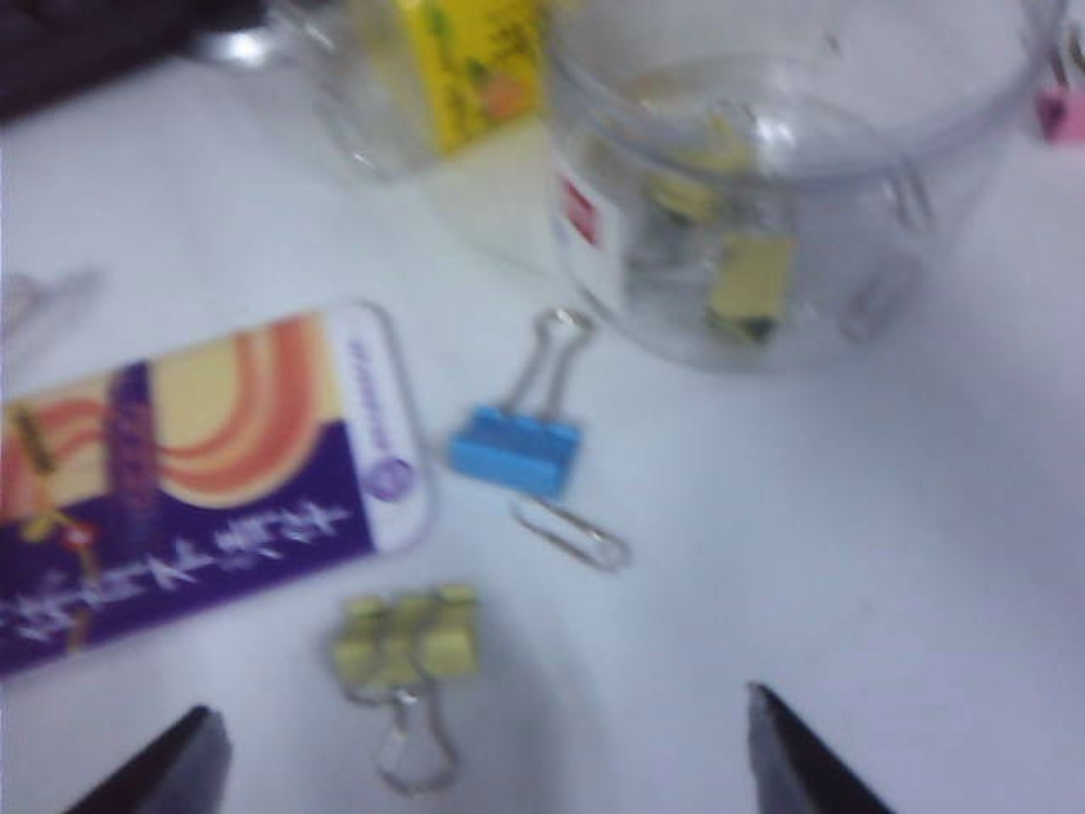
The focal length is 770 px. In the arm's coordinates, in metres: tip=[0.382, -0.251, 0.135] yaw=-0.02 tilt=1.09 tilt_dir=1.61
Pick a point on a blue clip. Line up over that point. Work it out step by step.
Blue clip: at (514, 450)
Spot straight below the gripper: (532, 783)
Error right in the picture ≈ -0.004 m
Error up in the picture ≈ 0.062 m
Picture right, in the arm's axes = (cos(yaw), sin(yaw)) = (cos(-0.02), sin(-0.02)) = (1.000, -0.020)
Picture up, in the arm's axes = (-sin(yaw), cos(yaw)) = (0.020, 1.000)
Move = error right · picture right + error up · picture up = -0.004 · (1.000, -0.020) + 0.062 · (0.020, 1.000) = (-0.003, 0.062) m
Target = tip + move = (0.382, -0.251) + (-0.003, 0.062) = (0.379, -0.189) m
Length of the move = √((-0.003)² + 0.062²) = 0.062 m
Lined up before moving (within 0.02 m)? 0.062 ≥ 0.02, so no
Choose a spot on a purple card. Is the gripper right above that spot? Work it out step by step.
Purple card: at (204, 484)
Spot straight below the gripper: (532, 783)
Error right in the picture ≈ -0.074 m
Error up in the picture ≈ 0.059 m
Picture right, in the arm's axes = (cos(yaw), sin(yaw)) = (cos(-0.02), sin(-0.02)) = (1.000, -0.020)
Picture up, in the arm's axes = (-sin(yaw), cos(yaw)) = (0.020, 1.000)
Move = error right · picture right + error up · picture up = -0.074 · (1.000, -0.020) + 0.059 · (0.020, 1.000) = (-0.073, 0.060) m
Target = tip + move = (0.382, -0.251) + (-0.073, 0.060) = (0.309, -0.191) m
Length of the move = √((-0.073)² + 0.060²) = 0.094 m
Lined up (within 0.02 m)? 0.094 ≥ 0.02, so no
